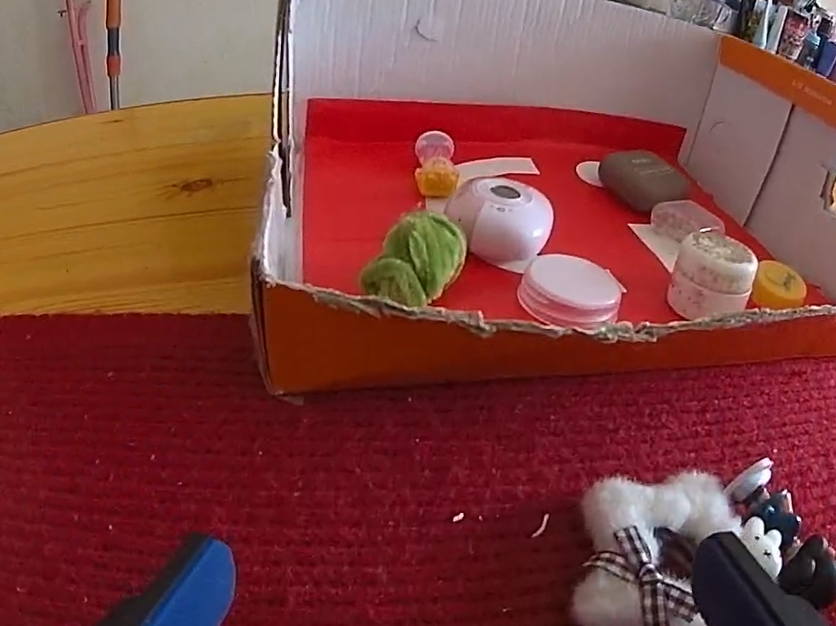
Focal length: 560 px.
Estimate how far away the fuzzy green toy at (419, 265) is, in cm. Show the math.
Real size ≈ 2.6 cm
Opposite edges: (384, 240), (448, 285)
Size in pixels = √((448 - 384)² + (285 - 240)²) = 78 px
Distance = focal length · real size / size in pixels = 560 · 2.6 / 78 = 18.7 cm
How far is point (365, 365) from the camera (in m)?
0.16
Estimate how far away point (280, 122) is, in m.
0.20
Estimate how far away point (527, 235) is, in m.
0.22
